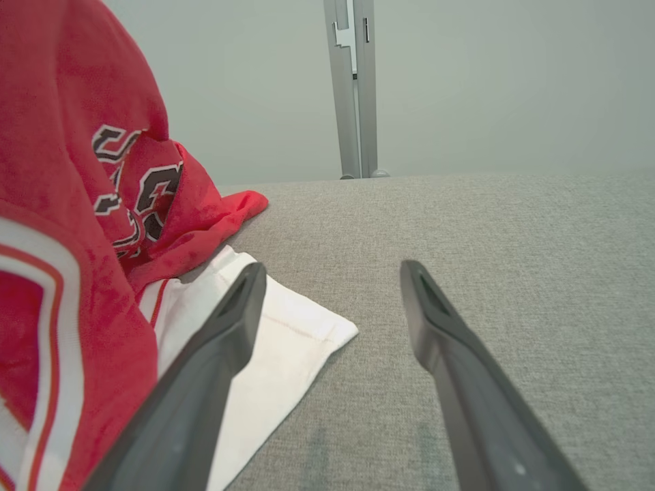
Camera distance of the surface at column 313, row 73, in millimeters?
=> 587 millimeters
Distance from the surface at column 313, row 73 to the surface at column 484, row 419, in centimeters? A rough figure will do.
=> 63 centimeters
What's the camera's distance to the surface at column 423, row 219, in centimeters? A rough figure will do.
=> 29 centimeters
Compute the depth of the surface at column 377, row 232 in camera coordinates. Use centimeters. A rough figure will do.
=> 28 centimeters
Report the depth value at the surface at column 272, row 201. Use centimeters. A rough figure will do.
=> 35 centimeters
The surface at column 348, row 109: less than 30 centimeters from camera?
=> nope
